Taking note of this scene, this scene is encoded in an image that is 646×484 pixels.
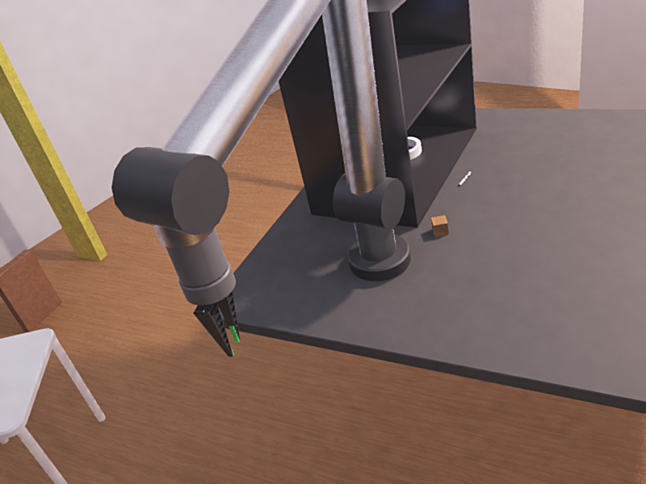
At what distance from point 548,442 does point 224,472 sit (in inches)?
41.05

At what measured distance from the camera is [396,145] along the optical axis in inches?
53.80

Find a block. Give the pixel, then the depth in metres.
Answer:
(439, 226), 1.423 metres

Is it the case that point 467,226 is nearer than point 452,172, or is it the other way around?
point 467,226

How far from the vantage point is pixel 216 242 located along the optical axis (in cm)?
88.4

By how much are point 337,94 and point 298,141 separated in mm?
340

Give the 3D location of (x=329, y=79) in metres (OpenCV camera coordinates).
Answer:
(0.015, -0.354, 1.342)

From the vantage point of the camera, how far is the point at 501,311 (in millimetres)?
1204

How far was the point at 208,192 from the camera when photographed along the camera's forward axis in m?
0.823

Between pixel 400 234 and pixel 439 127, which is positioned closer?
pixel 400 234

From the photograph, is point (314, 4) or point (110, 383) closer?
point (314, 4)

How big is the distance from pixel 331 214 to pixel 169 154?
2.649ft

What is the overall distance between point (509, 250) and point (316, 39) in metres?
0.615

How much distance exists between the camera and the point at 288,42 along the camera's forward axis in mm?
929

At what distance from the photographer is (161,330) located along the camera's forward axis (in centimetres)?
269.3

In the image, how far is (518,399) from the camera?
2.046 m

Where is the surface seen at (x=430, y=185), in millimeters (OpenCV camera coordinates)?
(281, -146, 1607)

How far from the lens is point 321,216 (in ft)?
5.265
